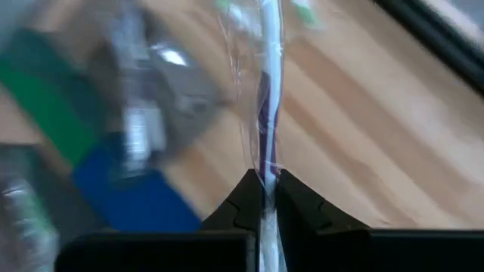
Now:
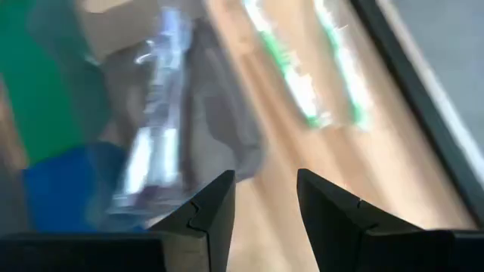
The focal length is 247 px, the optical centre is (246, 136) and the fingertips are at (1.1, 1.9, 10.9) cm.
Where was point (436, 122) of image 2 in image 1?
out of view
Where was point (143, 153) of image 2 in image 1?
[137, 128]
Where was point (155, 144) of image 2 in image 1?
[144, 120]
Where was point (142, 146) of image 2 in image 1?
[135, 123]
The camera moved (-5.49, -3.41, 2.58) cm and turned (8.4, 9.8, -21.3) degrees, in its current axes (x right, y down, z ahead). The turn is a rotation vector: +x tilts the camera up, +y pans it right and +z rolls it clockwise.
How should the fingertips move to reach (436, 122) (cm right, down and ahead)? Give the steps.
In image 1: out of view, so can't triangulate
Depth by eye ≈ 24.9 cm
Right of the camera ≈ 19.5 cm
Down from the camera ≈ -1.4 cm
Offset = (right, down, depth) - fingertips = (19.5, -1.4, 24.9) - (1.1, 1.9, 10.9) = (18.4, -3.3, 14.0) cm
Between the fingers? no
